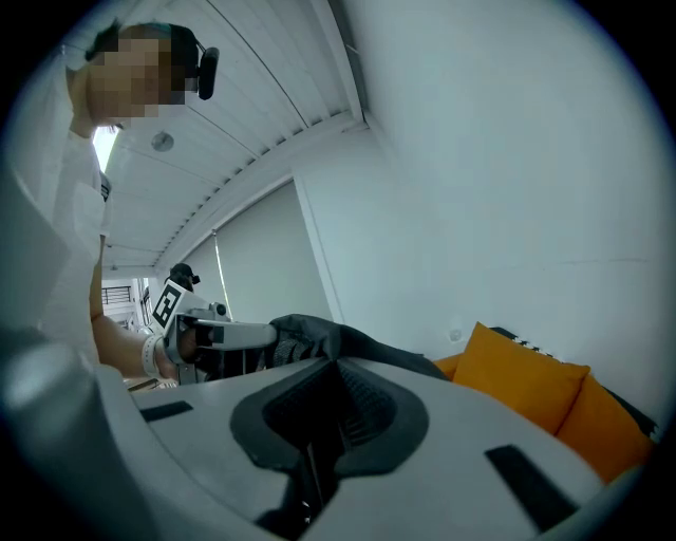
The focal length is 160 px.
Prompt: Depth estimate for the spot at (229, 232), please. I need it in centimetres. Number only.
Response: 198

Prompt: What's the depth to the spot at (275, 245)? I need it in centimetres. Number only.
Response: 175

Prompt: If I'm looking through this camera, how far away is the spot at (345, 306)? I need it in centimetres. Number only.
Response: 138

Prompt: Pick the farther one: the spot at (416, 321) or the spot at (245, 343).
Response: spot at (416, 321)

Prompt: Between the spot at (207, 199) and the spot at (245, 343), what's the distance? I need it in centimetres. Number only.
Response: 274

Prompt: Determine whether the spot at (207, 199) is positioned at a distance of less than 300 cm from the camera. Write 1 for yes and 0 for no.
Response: 1

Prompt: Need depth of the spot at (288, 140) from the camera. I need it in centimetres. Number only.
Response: 153

